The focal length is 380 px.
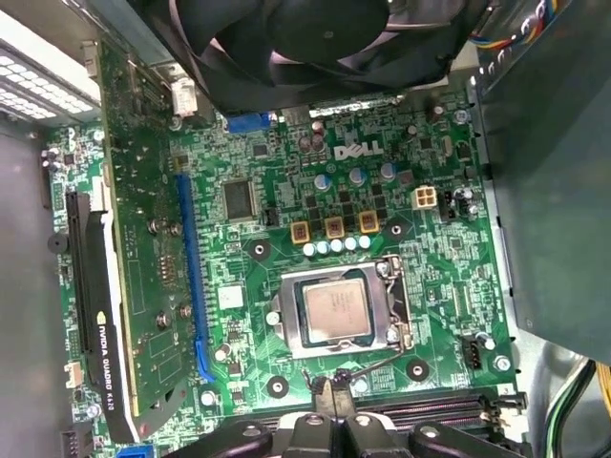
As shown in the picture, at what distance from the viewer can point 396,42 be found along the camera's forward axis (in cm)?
14.2

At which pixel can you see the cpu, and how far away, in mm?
(335, 309), 200 mm

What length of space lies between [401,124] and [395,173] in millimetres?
30

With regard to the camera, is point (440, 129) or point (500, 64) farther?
point (440, 129)

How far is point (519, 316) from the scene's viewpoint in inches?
7.91

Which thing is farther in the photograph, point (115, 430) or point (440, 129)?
point (440, 129)

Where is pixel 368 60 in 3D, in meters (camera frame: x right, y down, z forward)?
(0.026, -0.069, 0.150)

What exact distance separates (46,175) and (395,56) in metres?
0.205

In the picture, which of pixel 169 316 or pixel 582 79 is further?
pixel 169 316

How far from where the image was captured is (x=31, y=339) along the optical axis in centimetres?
21.1

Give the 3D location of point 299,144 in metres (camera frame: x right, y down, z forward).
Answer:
(-0.003, -0.048, 0.202)

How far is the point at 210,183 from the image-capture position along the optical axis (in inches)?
8.44

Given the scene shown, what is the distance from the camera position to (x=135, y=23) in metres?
0.147

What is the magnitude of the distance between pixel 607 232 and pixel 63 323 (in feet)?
0.863

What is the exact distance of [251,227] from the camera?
21.1 centimetres

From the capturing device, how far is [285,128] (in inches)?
8.37

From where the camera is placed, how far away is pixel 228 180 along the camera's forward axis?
21.3cm

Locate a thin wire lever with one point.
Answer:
[363,371]

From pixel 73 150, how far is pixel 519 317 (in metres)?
0.270
